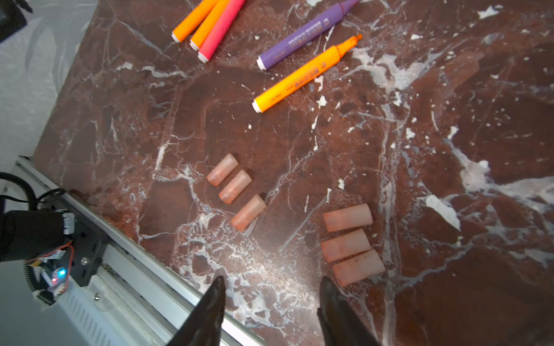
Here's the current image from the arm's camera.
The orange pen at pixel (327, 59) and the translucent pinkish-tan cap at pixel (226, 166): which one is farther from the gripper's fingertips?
orange pen
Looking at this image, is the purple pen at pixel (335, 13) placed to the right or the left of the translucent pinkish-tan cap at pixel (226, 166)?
right
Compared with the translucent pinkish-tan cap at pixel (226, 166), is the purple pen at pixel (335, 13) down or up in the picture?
up
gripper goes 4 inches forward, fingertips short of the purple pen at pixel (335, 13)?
yes
